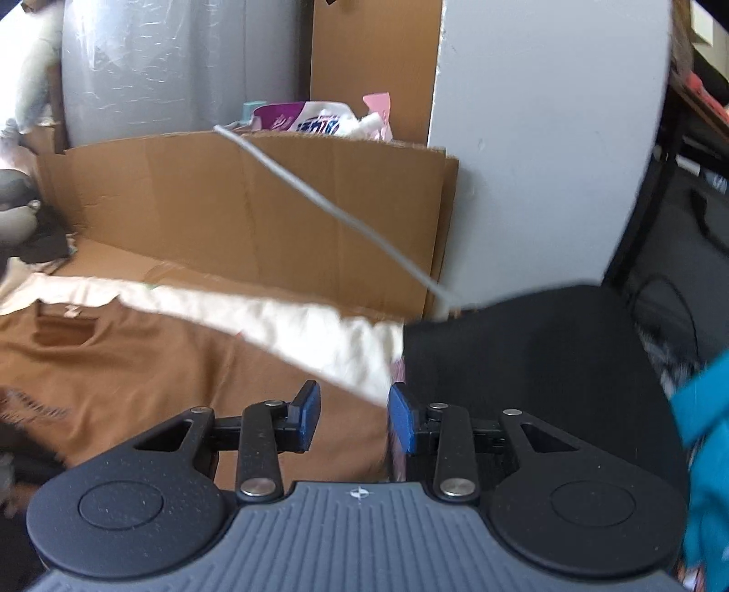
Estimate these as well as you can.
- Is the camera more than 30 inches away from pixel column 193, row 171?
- no
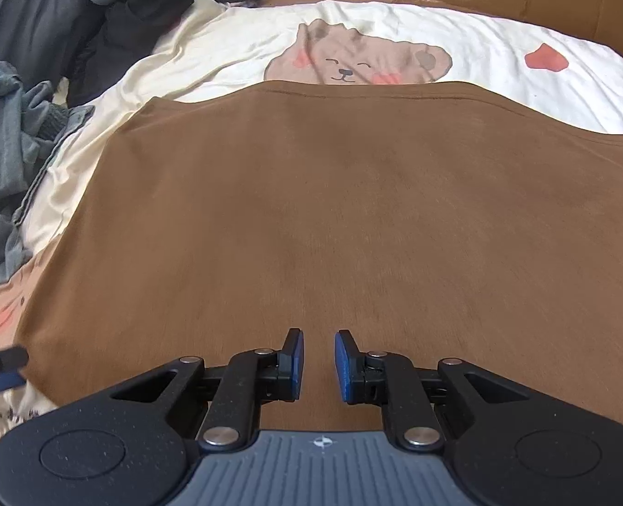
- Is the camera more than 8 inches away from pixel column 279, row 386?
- no
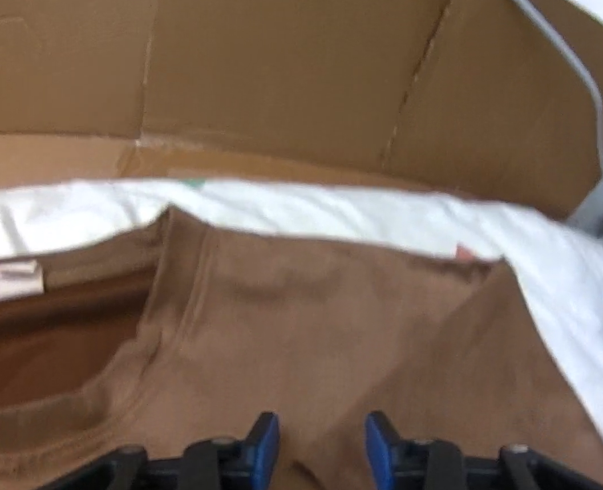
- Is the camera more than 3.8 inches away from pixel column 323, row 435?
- yes
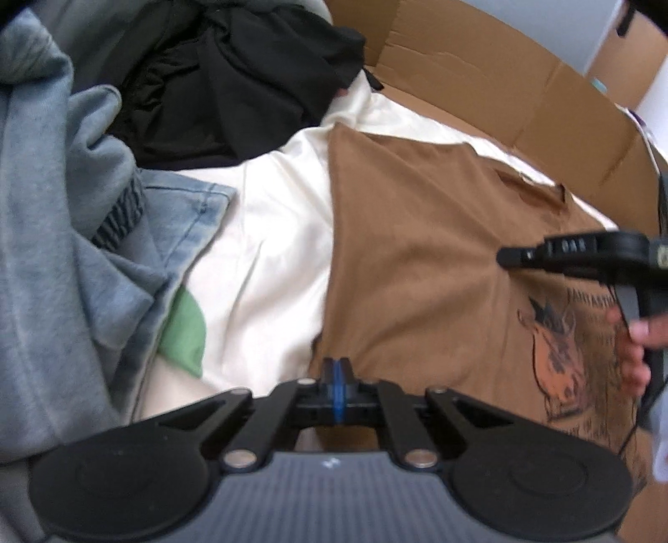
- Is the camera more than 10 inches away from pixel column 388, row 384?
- no
